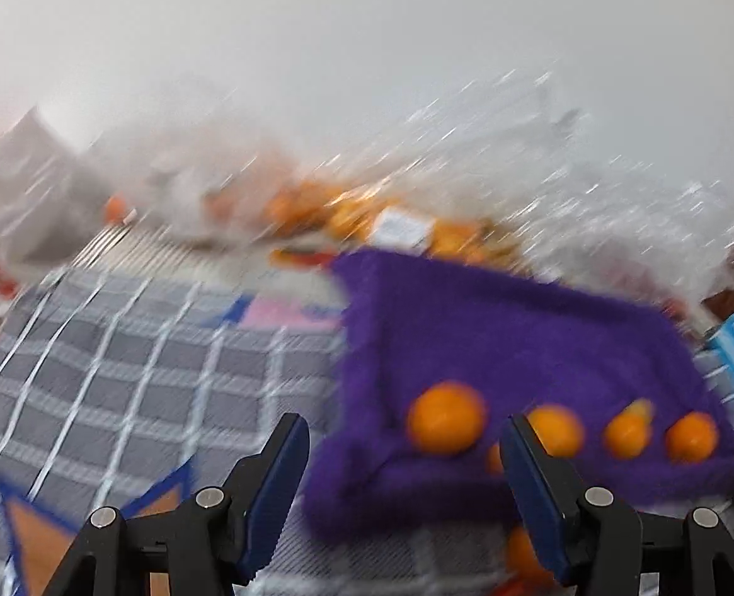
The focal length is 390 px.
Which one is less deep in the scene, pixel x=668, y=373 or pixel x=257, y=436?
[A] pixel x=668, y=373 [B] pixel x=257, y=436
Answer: B
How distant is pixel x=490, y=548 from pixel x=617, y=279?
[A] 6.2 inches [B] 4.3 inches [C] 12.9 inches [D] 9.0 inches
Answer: C
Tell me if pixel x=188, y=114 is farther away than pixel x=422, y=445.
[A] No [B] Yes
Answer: B
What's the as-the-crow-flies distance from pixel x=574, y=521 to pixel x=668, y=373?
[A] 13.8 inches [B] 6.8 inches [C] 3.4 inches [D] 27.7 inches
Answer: A
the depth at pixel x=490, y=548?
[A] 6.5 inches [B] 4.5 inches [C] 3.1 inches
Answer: A
